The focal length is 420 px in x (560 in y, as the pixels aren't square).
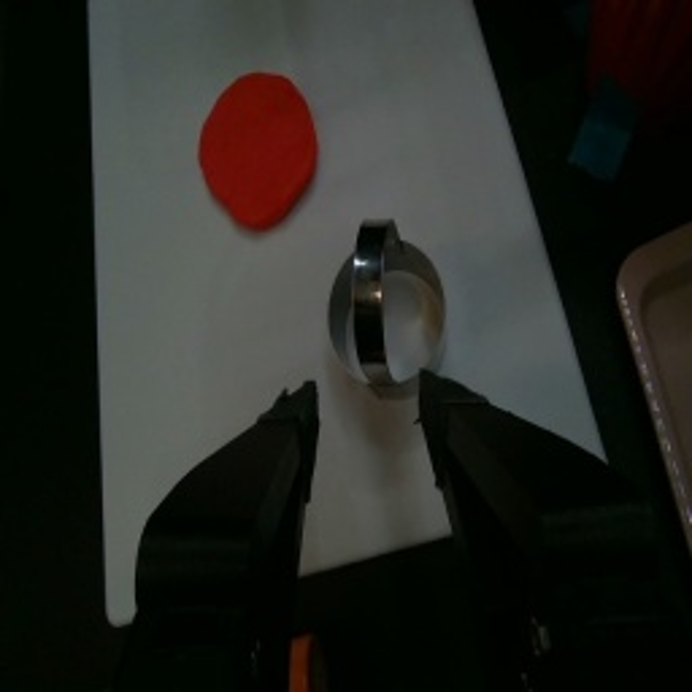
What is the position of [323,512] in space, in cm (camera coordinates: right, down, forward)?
(-1.0, 6.5, 22.1)

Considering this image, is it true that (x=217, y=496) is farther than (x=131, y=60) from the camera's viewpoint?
No

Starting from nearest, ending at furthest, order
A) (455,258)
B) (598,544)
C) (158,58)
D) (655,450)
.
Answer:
1. (598,544)
2. (655,450)
3. (455,258)
4. (158,58)

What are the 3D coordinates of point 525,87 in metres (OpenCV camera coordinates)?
(0.105, -0.112, 0.241)

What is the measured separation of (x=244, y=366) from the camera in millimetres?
252

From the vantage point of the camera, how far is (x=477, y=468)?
0.316 ft

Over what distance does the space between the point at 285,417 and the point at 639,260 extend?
0.599 feet

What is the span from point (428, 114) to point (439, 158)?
0.079ft

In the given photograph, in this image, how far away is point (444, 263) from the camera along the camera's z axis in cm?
23.2

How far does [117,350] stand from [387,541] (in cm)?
19.9

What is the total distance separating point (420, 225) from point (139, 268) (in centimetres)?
19.0

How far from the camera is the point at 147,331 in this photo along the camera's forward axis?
27.6 centimetres

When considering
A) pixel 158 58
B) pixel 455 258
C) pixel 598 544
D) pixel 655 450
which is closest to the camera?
pixel 598 544

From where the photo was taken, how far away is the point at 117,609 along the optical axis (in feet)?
0.785

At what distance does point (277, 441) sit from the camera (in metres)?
0.101

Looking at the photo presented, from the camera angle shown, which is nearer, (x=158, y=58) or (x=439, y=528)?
(x=439, y=528)

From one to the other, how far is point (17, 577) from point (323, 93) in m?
0.302

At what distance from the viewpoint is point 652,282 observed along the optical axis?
19.6 centimetres

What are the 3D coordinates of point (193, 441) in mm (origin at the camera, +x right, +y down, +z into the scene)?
(-89, 42, 250)

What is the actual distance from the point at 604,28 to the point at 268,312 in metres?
0.206

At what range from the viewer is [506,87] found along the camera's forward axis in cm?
24.4

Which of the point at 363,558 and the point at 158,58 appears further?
the point at 158,58

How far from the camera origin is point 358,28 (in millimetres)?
282
